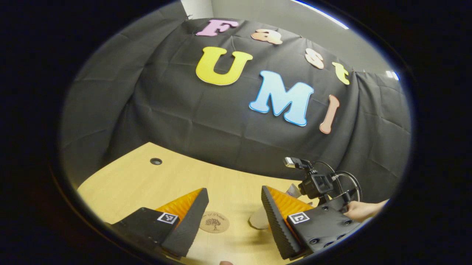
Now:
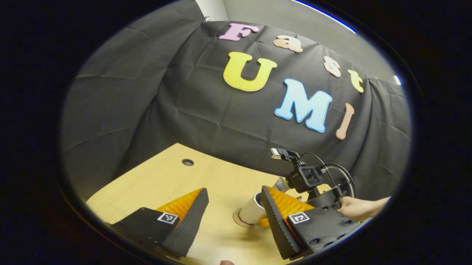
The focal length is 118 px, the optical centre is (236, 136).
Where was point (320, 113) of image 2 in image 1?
[300, 106]
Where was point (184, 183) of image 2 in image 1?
[149, 182]
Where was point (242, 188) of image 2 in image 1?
[214, 187]
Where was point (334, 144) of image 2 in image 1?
[318, 139]
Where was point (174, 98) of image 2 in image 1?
[148, 96]
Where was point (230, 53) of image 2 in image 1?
[204, 48]
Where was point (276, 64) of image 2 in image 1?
[251, 57]
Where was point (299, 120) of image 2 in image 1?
[277, 113]
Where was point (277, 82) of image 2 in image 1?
[252, 74]
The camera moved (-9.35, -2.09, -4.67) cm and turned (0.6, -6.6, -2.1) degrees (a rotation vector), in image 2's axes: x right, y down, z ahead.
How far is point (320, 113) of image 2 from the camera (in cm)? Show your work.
Same point in image 1: (300, 106)
Lens distortion: too large to triangulate
Estimated depth ≈ 75.6 cm
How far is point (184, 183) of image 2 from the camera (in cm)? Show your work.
Same point in image 1: (149, 182)
Lens distortion: too large to triangulate
Estimated depth ≈ 41.3 cm
